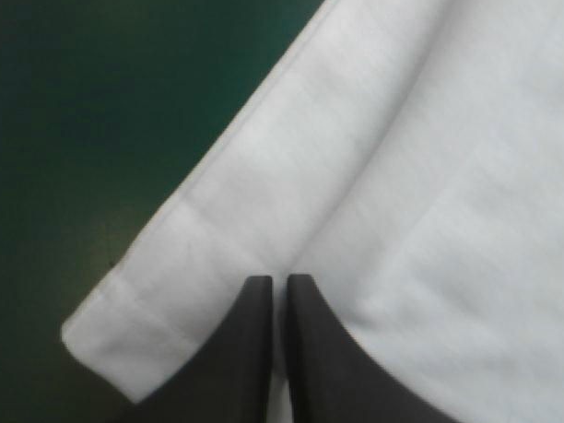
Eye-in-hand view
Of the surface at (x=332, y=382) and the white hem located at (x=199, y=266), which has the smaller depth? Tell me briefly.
The surface at (x=332, y=382) is the nearer one.
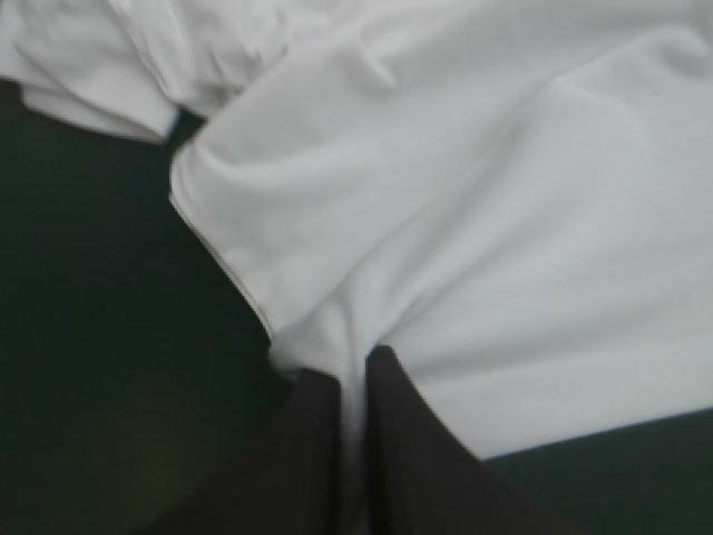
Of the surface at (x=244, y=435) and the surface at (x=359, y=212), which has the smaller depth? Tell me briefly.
The surface at (x=359, y=212) is the nearer one.
